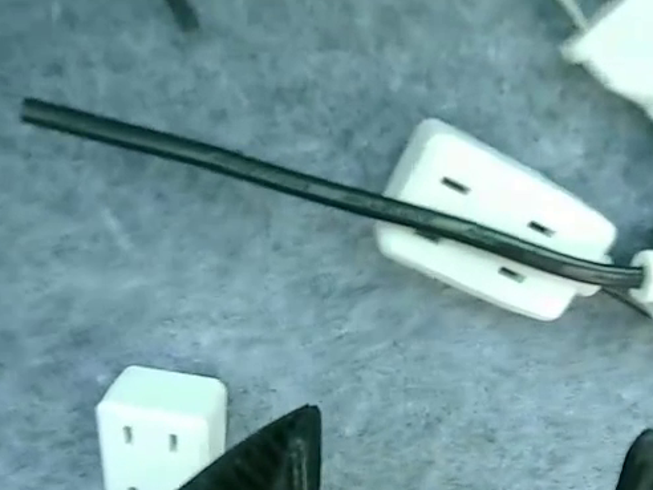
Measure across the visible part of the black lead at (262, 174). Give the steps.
Real size ≈ 13.9 cm
Edge pixels: (21, 105), (639, 284)
Size in the image = √((639 - 21)² + (284 - 105)²) = 643 px
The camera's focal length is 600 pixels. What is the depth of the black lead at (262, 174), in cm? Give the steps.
Distance from the camera = focal length × real size / size in the image = 600 × 13.9 / 643 = 13.0 cm
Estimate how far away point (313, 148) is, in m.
0.141
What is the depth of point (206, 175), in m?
0.143
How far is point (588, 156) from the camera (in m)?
0.146
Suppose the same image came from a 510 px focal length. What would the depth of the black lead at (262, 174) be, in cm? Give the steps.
Distance from the camera = focal length × real size / size in the image = 510 × 13.9 / 643 = 11.0 cm
